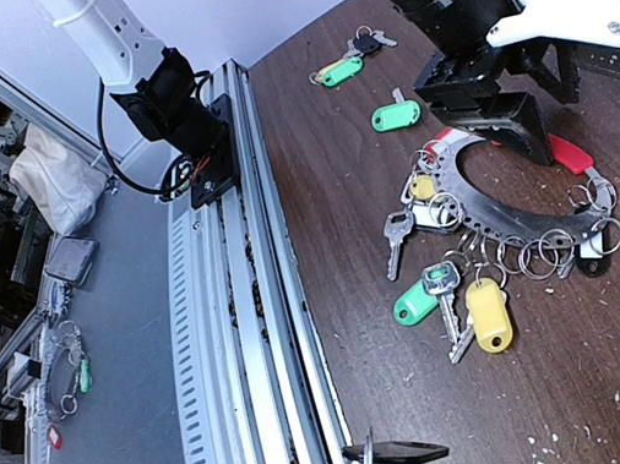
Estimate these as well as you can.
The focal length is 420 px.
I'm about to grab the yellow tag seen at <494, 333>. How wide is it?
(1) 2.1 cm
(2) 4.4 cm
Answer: (1)
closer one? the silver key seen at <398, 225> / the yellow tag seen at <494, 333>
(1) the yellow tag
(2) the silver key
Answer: (1)
